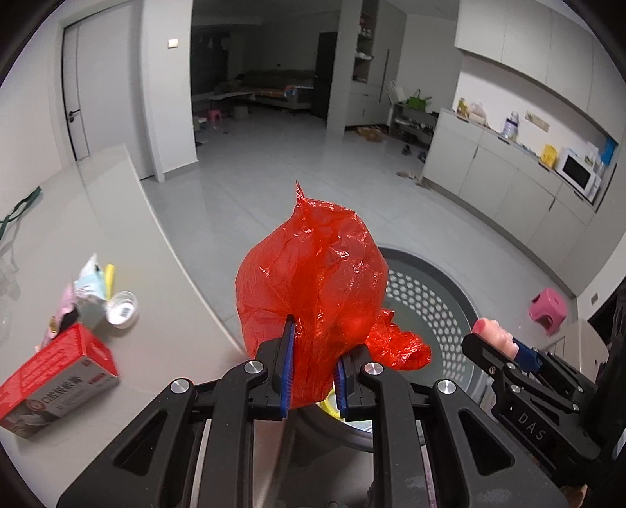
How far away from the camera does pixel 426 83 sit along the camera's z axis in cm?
260.2

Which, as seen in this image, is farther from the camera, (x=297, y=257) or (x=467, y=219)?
(x=467, y=219)

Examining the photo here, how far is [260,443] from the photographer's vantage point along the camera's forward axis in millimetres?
135

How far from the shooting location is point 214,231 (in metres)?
1.43

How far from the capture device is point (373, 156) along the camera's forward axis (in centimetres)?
260.0

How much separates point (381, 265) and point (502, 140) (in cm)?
221.8

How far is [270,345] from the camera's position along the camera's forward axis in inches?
3.50

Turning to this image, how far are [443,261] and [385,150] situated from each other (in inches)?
81.05

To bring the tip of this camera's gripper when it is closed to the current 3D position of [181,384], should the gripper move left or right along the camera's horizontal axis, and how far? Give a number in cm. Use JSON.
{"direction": "left", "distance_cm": 4.3}

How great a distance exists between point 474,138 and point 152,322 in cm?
234.3

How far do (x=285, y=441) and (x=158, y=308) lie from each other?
0.17 meters

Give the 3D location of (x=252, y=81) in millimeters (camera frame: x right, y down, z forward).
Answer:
(-1551, -4659, 4758)

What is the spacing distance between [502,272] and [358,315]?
6.279 feet

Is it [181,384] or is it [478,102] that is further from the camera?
[478,102]

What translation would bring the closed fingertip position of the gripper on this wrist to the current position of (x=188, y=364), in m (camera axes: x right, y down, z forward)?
(-0.105, 0.052, 0.039)

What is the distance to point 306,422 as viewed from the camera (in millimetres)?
170

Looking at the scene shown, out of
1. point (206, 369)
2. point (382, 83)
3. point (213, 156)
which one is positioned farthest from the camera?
point (382, 83)

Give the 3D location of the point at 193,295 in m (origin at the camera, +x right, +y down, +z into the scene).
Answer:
(-0.120, 0.034, 0.219)

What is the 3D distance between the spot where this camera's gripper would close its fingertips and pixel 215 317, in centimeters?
11.9

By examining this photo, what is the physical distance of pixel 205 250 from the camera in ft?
4.27

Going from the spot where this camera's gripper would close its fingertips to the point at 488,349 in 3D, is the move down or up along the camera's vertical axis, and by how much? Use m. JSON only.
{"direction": "down", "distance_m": 0.026}

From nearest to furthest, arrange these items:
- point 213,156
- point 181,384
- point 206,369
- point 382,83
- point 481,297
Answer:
point 181,384
point 206,369
point 481,297
point 213,156
point 382,83

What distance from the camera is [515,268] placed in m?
1.44

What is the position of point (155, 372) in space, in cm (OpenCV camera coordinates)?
(-13.5, 9.5, 15.7)

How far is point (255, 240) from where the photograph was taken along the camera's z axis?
1.40m

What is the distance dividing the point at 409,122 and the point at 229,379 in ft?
13.35

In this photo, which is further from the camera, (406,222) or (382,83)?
(382,83)
